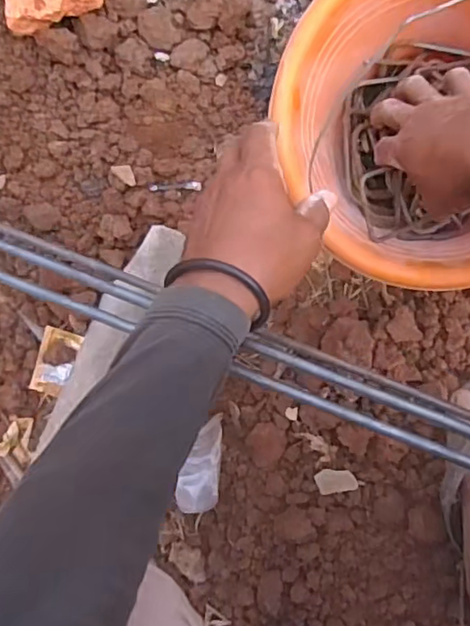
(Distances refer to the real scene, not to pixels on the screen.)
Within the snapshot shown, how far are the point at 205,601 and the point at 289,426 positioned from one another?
23.0 centimetres

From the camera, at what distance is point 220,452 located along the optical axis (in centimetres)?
61.2

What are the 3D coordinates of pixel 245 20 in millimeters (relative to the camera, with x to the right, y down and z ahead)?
(11, -299, 582)

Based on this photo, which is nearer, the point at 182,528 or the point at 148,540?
the point at 148,540

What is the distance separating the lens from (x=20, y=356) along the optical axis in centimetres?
67.1

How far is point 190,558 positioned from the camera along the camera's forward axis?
0.661 metres

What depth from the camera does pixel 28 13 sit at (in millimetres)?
539

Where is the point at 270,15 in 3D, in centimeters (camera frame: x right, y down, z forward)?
(3.8, -31.3, 59.7)

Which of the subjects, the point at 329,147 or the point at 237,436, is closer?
the point at 329,147

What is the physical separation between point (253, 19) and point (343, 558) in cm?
57.3

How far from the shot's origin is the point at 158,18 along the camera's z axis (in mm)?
585

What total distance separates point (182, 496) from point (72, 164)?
1.212 ft

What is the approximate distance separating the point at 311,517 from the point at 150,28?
20.97 inches

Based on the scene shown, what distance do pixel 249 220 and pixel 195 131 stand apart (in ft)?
1.071

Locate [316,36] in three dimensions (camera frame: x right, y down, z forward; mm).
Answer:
(64, -213, 435)

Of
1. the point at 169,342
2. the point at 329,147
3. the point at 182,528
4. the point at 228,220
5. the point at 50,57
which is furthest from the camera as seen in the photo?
the point at 182,528

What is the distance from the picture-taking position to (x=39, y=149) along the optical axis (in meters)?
0.627

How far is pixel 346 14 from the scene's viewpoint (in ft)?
1.432

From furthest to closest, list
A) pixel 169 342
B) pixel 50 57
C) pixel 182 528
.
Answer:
pixel 182 528, pixel 50 57, pixel 169 342

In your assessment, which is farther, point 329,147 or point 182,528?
point 182,528

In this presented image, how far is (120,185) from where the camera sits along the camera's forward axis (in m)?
0.604

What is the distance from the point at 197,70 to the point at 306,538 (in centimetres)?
50.2

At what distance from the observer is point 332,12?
1.405ft
